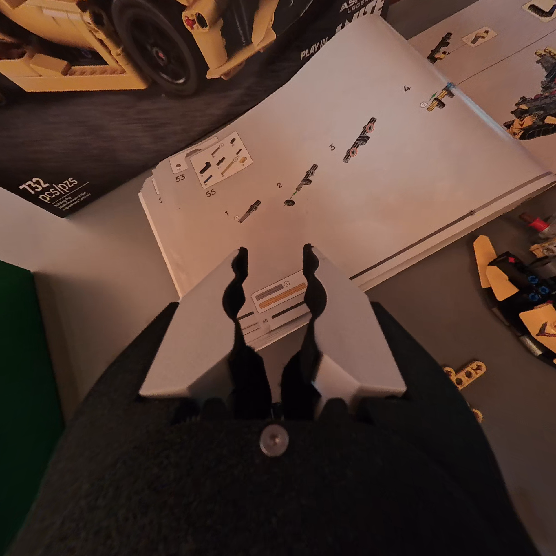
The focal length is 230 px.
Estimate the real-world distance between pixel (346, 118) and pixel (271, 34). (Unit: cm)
9.5

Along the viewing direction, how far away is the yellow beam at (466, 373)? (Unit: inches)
6.2

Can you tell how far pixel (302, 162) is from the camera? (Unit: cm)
20.8

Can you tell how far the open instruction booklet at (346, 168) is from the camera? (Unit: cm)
19.2

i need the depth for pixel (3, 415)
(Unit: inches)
5.9

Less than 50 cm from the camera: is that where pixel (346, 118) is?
Yes

